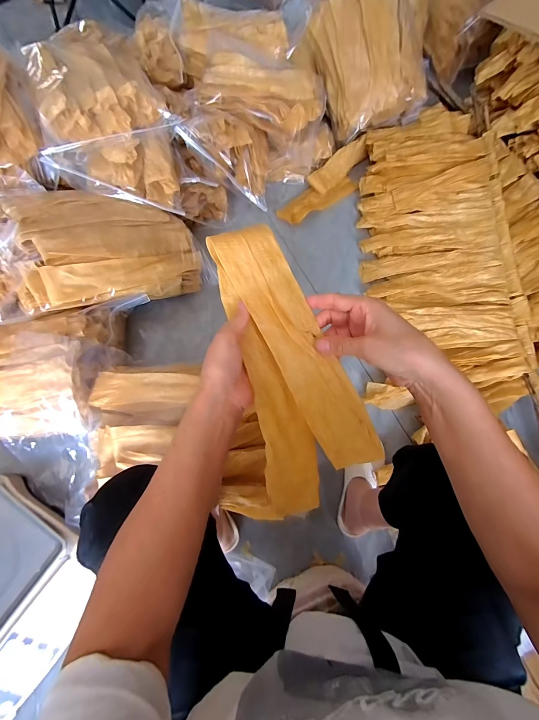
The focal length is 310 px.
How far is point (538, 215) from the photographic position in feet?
3.002

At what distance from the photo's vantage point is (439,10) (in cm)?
122.1

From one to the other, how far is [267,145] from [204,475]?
107.6cm

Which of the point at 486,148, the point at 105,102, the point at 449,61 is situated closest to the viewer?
the point at 105,102

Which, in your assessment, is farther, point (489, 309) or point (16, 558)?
point (489, 309)

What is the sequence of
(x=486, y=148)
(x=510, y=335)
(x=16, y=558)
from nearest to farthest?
(x=16, y=558), (x=510, y=335), (x=486, y=148)

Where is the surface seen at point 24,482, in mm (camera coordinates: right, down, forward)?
(-556, 277, 701)

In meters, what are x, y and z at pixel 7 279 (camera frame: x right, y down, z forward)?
(-0.596, -0.182, 0.707)

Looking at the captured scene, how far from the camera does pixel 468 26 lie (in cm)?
116.4

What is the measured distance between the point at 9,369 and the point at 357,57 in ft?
4.208

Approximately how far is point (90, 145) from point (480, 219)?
1.067m

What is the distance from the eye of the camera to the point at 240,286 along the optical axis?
33.1cm

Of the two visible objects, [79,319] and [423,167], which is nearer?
[79,319]

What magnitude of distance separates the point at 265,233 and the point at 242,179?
766 mm

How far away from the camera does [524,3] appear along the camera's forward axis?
2.400ft

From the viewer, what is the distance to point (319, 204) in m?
1.040

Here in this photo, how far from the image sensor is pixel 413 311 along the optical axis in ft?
2.807

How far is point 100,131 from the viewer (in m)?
0.742

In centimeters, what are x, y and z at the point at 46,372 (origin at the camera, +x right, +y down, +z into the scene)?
(-44.9, 2.6, 62.3)

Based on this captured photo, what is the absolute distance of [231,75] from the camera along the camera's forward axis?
0.904 m

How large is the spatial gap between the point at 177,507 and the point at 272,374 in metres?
0.164

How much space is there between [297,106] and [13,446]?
115.7 centimetres

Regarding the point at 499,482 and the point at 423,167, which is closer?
the point at 499,482
